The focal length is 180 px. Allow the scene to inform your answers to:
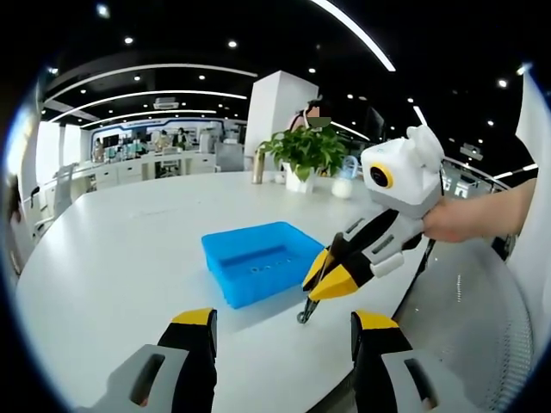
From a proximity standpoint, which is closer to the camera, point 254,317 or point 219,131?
point 254,317

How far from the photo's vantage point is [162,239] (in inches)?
12.84

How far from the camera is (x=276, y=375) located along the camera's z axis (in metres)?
0.14

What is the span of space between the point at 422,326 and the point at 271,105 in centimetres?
324.2

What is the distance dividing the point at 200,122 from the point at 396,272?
18.883ft

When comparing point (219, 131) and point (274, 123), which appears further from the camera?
point (219, 131)

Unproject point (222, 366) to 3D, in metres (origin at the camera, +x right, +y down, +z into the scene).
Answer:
(-0.066, 0.146, 0.135)

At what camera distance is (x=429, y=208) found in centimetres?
13.0

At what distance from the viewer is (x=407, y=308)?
22.6cm

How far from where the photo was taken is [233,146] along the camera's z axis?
2474 mm

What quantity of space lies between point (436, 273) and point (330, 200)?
0.52 metres

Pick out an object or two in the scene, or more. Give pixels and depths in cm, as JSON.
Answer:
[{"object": "tweezers", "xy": [306, 314], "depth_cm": 19.1}]

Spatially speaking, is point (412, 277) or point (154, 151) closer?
point (412, 277)

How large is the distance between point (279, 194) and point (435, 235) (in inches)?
25.06

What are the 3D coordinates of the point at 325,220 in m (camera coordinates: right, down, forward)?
(0.116, -0.009, 0.540)

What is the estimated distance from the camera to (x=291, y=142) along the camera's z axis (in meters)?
0.71

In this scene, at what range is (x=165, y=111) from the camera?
3628mm

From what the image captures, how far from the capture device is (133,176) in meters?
1.75
